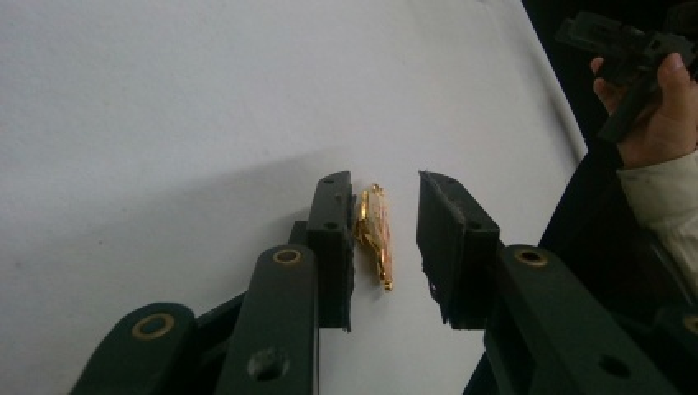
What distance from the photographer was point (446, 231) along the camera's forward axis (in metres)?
0.08

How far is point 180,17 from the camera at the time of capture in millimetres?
102

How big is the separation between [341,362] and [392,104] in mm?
116

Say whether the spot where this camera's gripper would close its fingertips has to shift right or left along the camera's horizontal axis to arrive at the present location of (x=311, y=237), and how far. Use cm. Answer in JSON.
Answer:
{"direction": "left", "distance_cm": 1.8}

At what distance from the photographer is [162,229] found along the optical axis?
0.08 metres

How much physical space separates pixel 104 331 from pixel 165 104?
0.178ft

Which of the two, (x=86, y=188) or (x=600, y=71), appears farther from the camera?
(x=600, y=71)

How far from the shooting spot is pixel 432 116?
198 mm

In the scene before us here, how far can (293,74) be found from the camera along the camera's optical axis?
0.419 ft

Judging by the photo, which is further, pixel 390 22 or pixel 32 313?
pixel 390 22

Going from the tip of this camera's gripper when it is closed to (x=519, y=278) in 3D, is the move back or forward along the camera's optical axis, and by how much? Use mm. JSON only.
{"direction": "back", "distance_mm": 49}

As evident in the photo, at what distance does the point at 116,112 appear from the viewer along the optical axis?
0.08 metres

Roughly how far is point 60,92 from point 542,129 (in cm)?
40.6

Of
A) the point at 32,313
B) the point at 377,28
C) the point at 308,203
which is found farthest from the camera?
the point at 377,28

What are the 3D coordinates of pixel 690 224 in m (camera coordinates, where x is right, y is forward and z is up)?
(0.363, 0.377, -0.029)

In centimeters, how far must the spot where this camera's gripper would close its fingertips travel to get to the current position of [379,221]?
1.4

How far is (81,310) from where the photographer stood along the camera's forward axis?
6.7 centimetres

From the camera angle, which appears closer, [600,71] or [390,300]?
[390,300]

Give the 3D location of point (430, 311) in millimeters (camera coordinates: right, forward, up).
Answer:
(32, 143, -46)

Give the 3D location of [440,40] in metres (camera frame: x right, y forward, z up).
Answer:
(0.062, 0.243, 0.108)

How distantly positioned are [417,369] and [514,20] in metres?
0.47

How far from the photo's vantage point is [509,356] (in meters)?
0.07

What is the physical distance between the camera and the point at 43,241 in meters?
0.07

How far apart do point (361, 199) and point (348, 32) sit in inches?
3.48

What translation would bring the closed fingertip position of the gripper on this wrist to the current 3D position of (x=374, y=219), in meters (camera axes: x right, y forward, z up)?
(-0.001, 0.009, -0.005)

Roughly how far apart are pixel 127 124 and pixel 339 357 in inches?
3.28

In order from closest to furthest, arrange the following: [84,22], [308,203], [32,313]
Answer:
[32,313], [84,22], [308,203]
